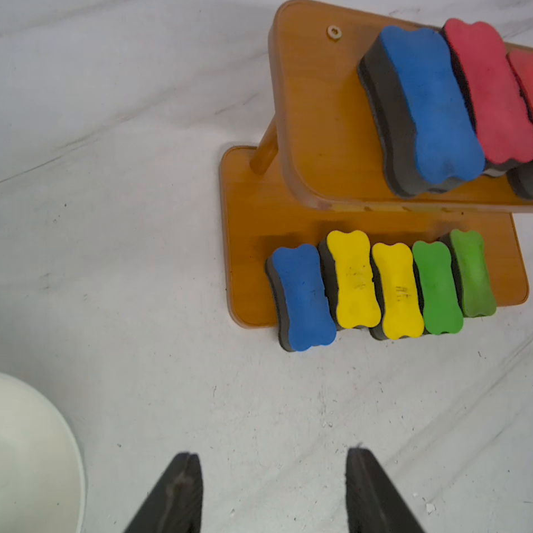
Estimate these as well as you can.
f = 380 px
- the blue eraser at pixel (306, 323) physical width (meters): 0.036
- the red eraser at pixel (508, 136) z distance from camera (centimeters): 17.3
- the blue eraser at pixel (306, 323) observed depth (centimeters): 26.1
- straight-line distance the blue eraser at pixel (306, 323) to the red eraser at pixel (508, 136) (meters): 0.154
